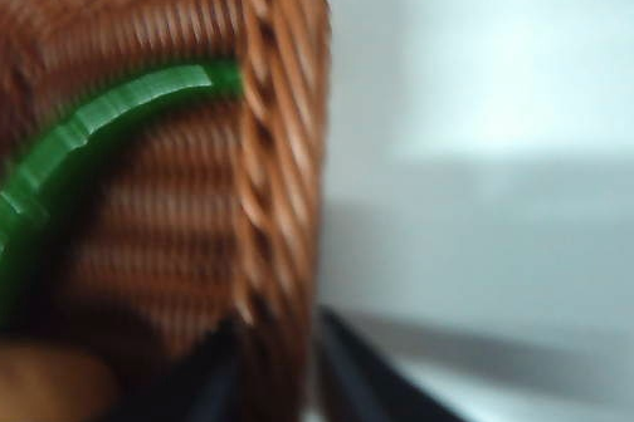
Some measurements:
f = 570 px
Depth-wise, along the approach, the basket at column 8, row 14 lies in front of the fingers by 0.116 m.
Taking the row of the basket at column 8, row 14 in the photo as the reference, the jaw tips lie below it.
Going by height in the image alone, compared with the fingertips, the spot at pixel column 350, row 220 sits higher.
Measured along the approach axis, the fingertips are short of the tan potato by 0.018 m.
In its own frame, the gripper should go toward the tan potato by 0.074 m to the left and 0.023 m down.
